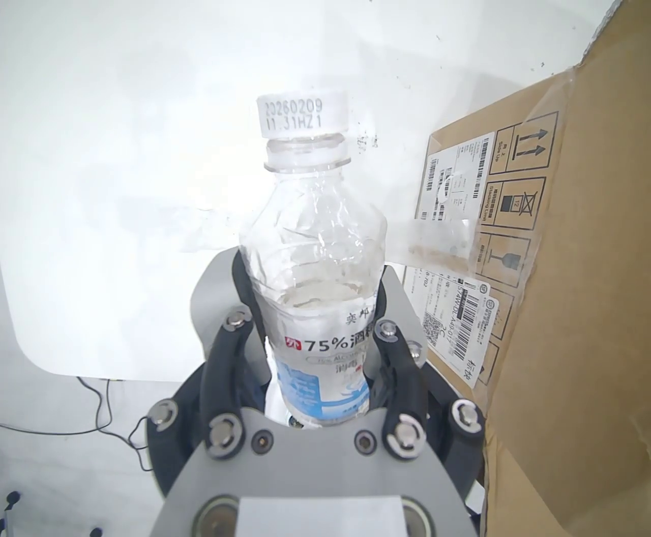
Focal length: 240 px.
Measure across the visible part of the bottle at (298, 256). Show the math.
Actual size ≈ 6.0 cm
Opposite edges: (242, 253), (383, 262)
Size in pixels = sqrt((383 - 242)^2 + (262 - 253)^2) = 141 px
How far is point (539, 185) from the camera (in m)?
0.14
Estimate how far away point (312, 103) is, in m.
0.07
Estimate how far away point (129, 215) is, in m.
0.26
